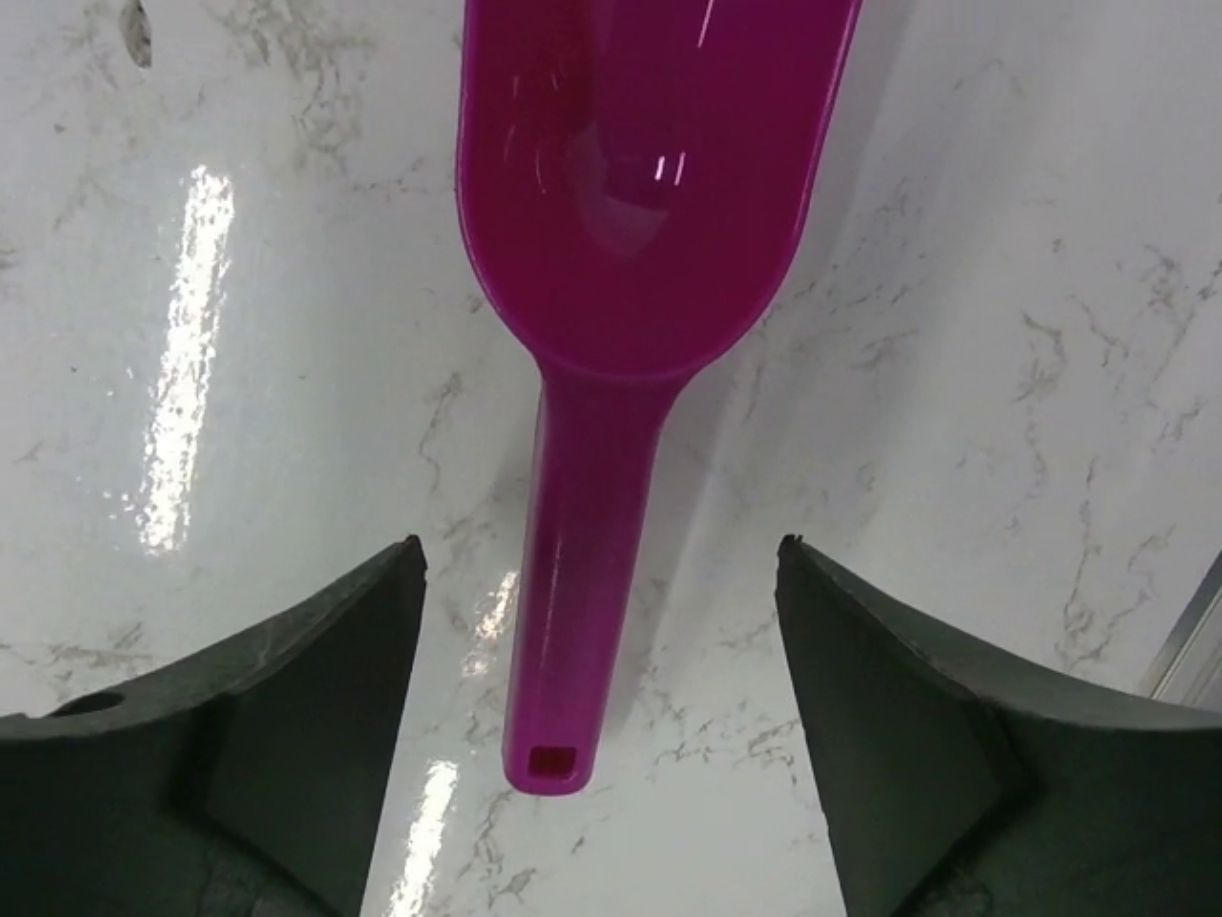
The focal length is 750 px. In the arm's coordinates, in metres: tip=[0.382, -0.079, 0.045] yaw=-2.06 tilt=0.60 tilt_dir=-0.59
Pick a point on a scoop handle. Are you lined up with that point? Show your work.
Scoop handle: at (600, 428)
Going straight down, the gripper lands at: (597, 562)
Error right in the picture ≈ 0.001 m
Error up in the picture ≈ 0.029 m
Picture right, in the arm's axes = (cos(yaw), sin(yaw)) = (cos(-2.06), sin(-2.06)) = (-0.470, -0.883)
Picture up, in the arm's axes = (-sin(yaw), cos(yaw)) = (0.883, -0.470)
Move = error right · picture right + error up · picture up = 0.001 · (-0.470, -0.883) + 0.029 · (0.883, -0.470) = (0.025, -0.015) m
New position = tip + move = (0.382, -0.079) + (0.025, -0.015) = (0.407, -0.094) m
Distance to move = √(0.025² + (-0.015)²) = 0.029 m
Lined up (within 0.02 m)? 0.029 ≥ 0.02, so no
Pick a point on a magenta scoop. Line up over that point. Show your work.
Magenta scoop: at (642, 134)
Going straight down, the gripper lands at: (597, 562)
Error right in the picture ≈ 0.007 m
Error up in the picture ≈ 0.078 m
Picture right, in the arm's axes = (cos(yaw), sin(yaw)) = (cos(-2.06), sin(-2.06)) = (-0.470, -0.883)
Picture up, in the arm's axes = (-sin(yaw), cos(yaw)) = (0.883, -0.470)
Move = error right · picture right + error up · picture up = 0.007 · (-0.470, -0.883) + 0.078 · (0.883, -0.470) = (0.066, -0.043) m
New position = tip + move = (0.382, -0.079) + (0.066, -0.043) = (0.448, -0.122) m
Distance to move = √(0.066² + (-0.043)²) = 0.079 m
Lined up to begin with (within 0.02 m)? 0.079 ≥ 0.02, so no
